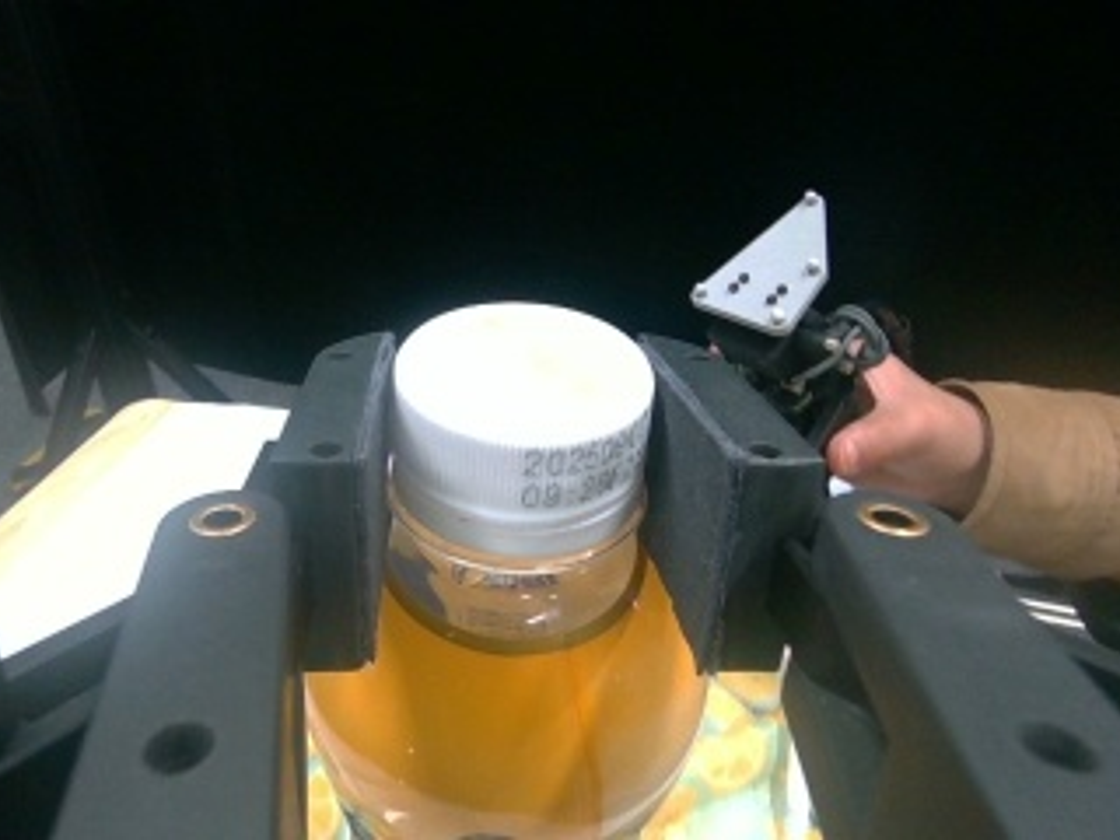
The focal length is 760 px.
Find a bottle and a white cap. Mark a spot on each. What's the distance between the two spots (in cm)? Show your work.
Bottle: pixel (509, 726), depth ≈ 10.0 cm
White cap: pixel (481, 481), depth ≈ 8.9 cm
Difference across the image ≈ 3.3 cm
Depth difference = 10.0 - 8.9 = 1.1 cm
Straight-line distance = √(difference across the image² + depth difference²) = √(3.3² + 1.1²) = 3.5 cm
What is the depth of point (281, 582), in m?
0.066
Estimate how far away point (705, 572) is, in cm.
8.4
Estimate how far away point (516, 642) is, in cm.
9.9
